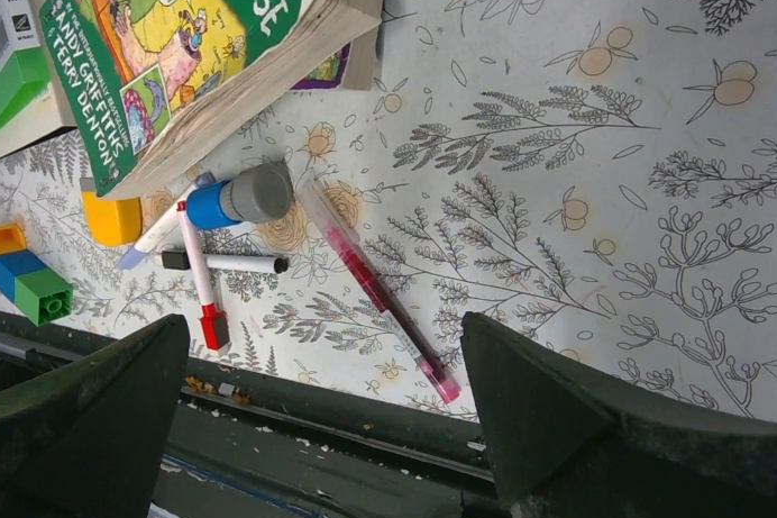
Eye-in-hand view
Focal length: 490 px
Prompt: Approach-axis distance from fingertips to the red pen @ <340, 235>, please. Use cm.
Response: 10.1cm

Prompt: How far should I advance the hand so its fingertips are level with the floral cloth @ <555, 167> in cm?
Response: 8.4cm

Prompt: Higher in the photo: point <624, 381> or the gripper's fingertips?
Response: the gripper's fingertips

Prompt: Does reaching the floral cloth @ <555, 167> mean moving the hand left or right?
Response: right

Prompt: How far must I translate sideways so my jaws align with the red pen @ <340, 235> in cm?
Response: right by 0.8cm

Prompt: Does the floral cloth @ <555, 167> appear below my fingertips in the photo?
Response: no

